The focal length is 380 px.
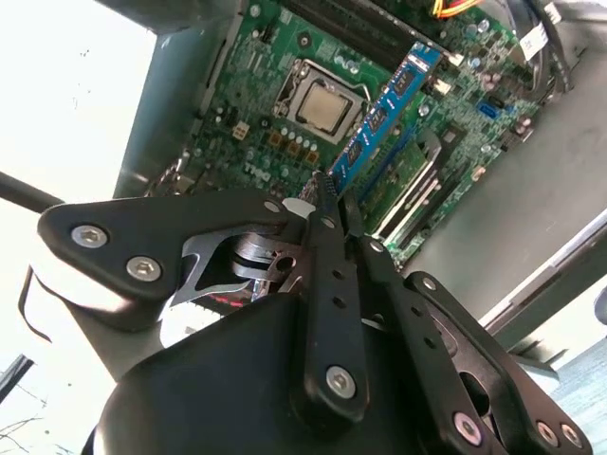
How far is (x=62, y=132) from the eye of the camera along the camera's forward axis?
19.9 cm

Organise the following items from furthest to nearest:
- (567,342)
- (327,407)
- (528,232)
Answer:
(567,342)
(528,232)
(327,407)

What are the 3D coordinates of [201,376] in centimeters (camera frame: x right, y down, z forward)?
(-1.7, 2.5, 6.2)

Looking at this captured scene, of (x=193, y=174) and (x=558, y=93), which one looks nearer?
(x=558, y=93)

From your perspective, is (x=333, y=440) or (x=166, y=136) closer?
(x=333, y=440)

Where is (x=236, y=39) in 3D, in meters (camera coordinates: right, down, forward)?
(-0.053, -0.149, 0.300)

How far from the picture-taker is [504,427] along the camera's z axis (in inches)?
3.36

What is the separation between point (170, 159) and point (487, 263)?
27.6cm

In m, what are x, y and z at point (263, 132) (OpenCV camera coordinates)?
(-0.035, -0.083, 0.338)

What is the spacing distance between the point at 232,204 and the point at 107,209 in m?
0.034

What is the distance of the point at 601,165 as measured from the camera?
235mm

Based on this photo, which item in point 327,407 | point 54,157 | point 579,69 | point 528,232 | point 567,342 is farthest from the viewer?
point 567,342

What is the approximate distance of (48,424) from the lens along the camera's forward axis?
1.963m

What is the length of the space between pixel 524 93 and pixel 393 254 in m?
0.191

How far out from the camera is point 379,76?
30.5 cm

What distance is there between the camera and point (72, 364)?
0.073m

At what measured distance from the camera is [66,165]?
0.209 metres

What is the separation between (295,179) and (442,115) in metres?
0.142

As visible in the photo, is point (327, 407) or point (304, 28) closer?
point (327, 407)

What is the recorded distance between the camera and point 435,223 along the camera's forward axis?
0.371 m

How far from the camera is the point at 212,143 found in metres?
0.346

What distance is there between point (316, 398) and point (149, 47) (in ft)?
0.573

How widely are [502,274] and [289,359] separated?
0.250 m
